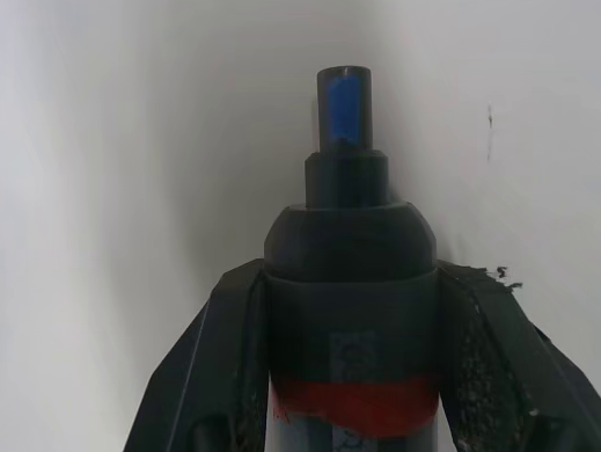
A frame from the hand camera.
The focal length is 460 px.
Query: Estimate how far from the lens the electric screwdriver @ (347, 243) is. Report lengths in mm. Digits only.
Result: 80
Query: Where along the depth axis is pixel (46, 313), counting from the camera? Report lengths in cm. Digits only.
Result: 12.3
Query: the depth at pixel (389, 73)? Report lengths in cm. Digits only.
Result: 9.7
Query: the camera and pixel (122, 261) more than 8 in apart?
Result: Nope
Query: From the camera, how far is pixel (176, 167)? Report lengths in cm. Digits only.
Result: 10.8
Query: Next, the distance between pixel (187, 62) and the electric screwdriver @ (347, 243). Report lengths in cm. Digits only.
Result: 5.9
